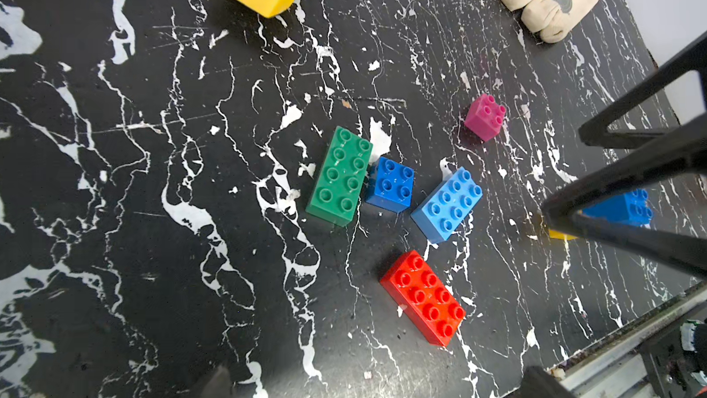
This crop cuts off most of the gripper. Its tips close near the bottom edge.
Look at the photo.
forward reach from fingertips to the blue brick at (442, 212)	157mm
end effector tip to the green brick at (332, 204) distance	130mm
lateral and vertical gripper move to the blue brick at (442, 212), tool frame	Right: 53mm, down: 20mm
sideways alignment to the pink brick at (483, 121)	Right: 104mm
